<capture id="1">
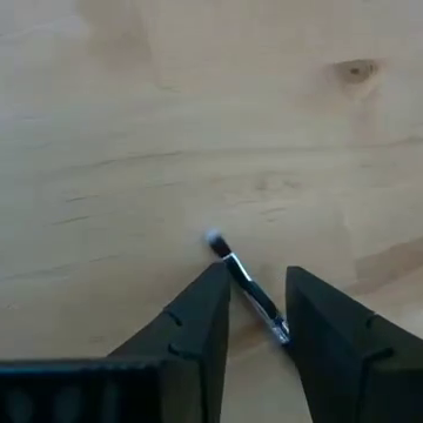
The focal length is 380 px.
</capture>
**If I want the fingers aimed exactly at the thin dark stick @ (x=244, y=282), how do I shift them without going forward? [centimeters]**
left by 0.4cm, down by 0.1cm

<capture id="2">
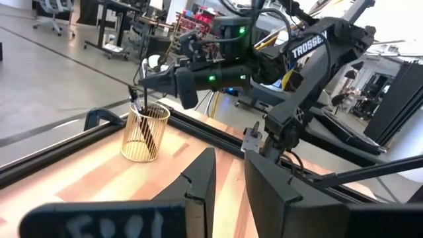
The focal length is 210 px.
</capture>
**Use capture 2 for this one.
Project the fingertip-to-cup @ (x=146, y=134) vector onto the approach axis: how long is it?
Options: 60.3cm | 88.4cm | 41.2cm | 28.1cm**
28.1cm

